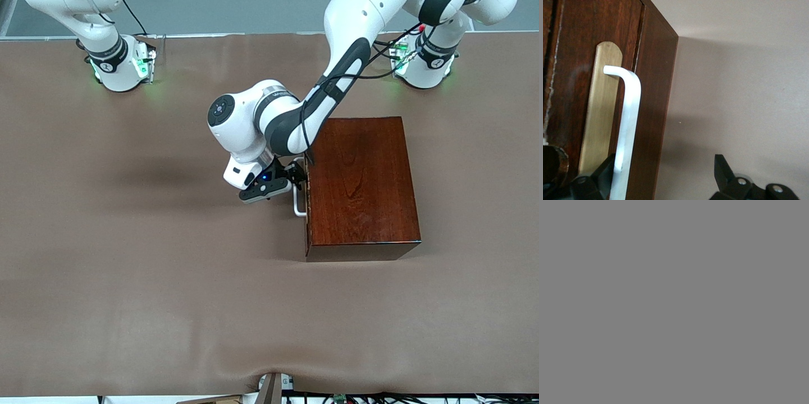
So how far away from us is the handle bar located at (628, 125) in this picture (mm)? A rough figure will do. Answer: 121
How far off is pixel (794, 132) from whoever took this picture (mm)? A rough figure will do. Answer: 216
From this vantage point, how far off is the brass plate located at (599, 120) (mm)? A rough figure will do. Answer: 138
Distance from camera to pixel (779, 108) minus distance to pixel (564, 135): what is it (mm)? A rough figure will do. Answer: 110
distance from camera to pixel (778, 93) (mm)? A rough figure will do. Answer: 225
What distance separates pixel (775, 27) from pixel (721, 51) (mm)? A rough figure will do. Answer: 81
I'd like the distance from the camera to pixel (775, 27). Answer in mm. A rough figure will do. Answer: 229
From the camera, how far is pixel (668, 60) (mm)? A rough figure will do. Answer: 258
